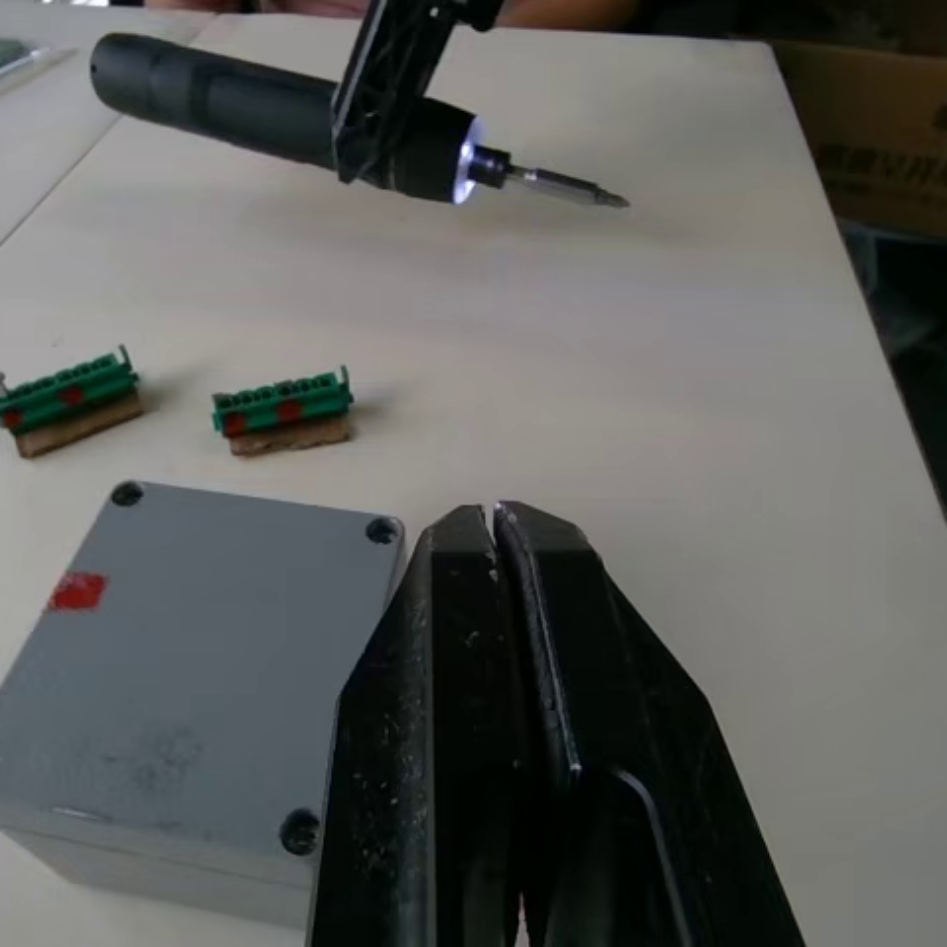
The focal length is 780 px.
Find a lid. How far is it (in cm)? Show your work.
Location: (186, 642)
Opposite edges: (124, 852), (226, 493)
Apparent span = √((226 - 124)² + (852 - 493)²) = 373 px
True span ≈ 7.9 cm
Depth = focal length × true span / apparent span = 780 × 7.9 / 373 = 16.5 cm
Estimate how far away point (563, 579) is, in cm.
7.2
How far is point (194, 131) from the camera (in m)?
0.336
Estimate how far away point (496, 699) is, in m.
0.062
